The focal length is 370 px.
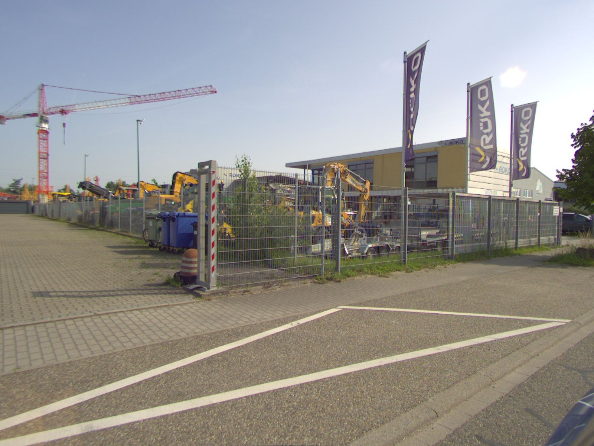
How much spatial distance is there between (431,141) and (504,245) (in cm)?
2321

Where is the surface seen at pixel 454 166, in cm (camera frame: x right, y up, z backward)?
(1406, 486, -3295)

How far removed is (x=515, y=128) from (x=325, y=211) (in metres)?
12.4

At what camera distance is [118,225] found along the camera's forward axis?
22.7 metres

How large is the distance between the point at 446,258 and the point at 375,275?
14.2ft

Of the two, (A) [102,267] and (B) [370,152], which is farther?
(B) [370,152]

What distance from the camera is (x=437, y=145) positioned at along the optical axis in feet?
112

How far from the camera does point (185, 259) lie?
679cm

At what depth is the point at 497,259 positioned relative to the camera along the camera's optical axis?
11.9 m

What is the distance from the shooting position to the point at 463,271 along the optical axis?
30.4 feet

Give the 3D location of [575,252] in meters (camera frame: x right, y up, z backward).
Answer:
(8.94, -0.91, -11.91)

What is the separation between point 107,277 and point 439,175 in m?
31.9

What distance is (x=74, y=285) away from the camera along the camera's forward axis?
6.63 metres

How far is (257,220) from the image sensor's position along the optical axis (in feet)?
35.6

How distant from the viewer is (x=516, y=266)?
10440mm

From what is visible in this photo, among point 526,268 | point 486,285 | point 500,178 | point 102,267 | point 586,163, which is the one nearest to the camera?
point 486,285

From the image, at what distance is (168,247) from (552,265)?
39.0 ft

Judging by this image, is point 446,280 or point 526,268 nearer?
point 446,280

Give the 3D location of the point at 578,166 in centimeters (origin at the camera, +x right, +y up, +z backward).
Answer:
(995, 193, -1310)

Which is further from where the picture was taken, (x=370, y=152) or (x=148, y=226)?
(x=370, y=152)

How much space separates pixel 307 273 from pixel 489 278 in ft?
13.5

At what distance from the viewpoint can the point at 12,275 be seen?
745 cm

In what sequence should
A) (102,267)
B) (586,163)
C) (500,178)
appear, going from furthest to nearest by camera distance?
(500,178), (586,163), (102,267)
